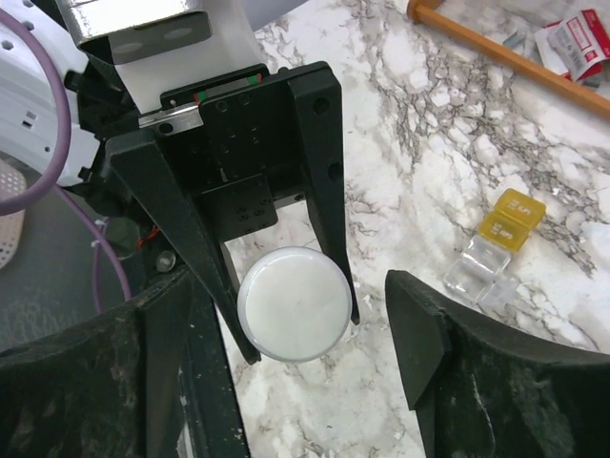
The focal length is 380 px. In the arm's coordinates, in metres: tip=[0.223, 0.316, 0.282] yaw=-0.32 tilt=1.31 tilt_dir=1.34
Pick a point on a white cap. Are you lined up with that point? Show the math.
White cap: at (294, 303)
Where the gripper would land, going straight down: (289, 276)
Error right in the image: about 0.004 m
Error up in the image: about -0.012 m
Image right, in the arm's axes = (cos(yaw), sin(yaw)) = (cos(-0.32), sin(-0.32)) = (0.949, -0.315)
Image up, in the arm's axes = (-sin(yaw), cos(yaw)) = (0.315, 0.949)
Move = error right * image right + error up * image up = 0.004 * (0.949, -0.315) + (-0.012) * (0.315, 0.949) = (0.000, -0.013) m
Target = tip + move = (0.223, 0.316) + (0.000, -0.013) = (0.223, 0.303) m
Length of the move = sqrt(0.000^2 + (-0.013)^2) = 0.013 m
Lined up (within 0.02 m)? 0.013 < 0.02, so yes
